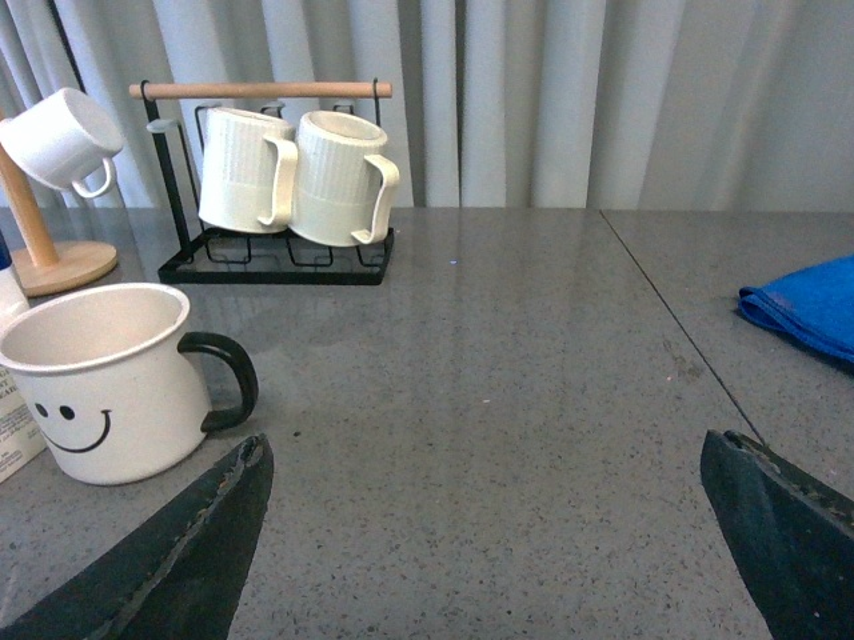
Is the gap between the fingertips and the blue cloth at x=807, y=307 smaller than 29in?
Yes.
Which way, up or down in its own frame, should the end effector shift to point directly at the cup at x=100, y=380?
down
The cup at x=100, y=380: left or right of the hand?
left
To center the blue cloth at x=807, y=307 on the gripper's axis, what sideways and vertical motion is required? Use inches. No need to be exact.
11 right, then 5 down
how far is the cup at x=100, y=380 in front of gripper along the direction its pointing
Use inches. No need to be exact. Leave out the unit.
5
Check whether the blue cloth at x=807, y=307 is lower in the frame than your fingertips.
No.
